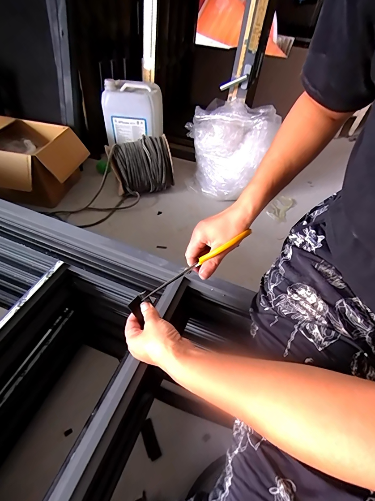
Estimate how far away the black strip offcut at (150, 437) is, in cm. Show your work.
Opposite edges: (144, 420), (157, 459)
Real span ≈ 10.5 cm
Span in pixels = √((157 - 144)² + (459 - 420)²) = 41 px
Focal length ≈ 250 px
Distance from the camera = focal length × real span / span in pixels = 250 × 10.5 / 41 = 64.0 cm
